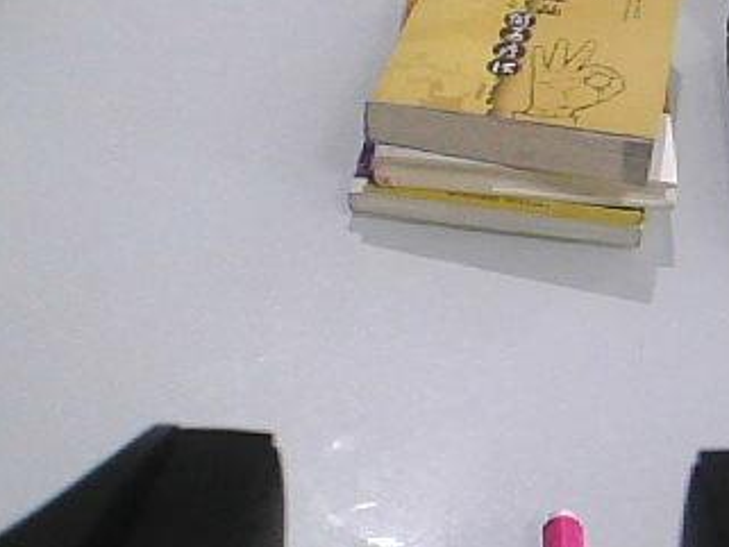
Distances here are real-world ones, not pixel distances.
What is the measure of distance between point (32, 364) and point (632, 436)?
0.869ft

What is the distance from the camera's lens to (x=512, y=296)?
1.782 ft

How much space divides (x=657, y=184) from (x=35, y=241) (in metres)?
0.310

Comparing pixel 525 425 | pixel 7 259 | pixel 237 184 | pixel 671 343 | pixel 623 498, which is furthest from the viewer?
pixel 237 184

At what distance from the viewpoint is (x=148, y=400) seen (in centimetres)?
49.6

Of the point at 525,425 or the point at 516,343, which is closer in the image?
the point at 525,425

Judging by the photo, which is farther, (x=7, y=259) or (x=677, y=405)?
(x=7, y=259)

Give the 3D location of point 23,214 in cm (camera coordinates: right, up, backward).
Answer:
(-16.9, 3.0, -58.7)

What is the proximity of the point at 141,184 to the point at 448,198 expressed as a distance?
0.163 meters

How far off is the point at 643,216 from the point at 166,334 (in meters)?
0.242

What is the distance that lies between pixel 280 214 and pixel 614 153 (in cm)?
17.6

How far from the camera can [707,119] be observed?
655 mm

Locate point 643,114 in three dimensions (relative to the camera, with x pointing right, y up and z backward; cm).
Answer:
(13.7, 7.8, -53.5)

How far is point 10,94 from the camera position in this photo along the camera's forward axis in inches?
26.23

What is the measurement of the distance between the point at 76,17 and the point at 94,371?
306mm

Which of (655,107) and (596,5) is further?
(596,5)

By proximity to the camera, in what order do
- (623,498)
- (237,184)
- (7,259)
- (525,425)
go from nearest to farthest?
(623,498) < (525,425) < (7,259) < (237,184)

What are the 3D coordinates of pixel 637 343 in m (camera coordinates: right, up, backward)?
(0.129, -0.034, -0.518)

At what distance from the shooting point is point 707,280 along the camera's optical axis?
1.804ft

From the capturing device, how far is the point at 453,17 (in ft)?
2.010

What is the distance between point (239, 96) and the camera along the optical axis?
667 millimetres

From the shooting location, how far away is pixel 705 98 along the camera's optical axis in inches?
26.36

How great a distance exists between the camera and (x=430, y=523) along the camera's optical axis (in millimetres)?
448
